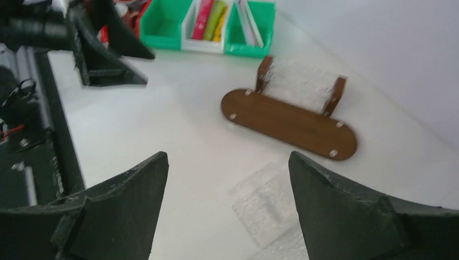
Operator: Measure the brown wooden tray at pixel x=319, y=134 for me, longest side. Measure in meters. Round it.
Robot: 0.30 m, roughly.
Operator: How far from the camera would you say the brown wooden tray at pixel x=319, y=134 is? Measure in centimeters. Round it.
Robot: Depth: 49 cm.
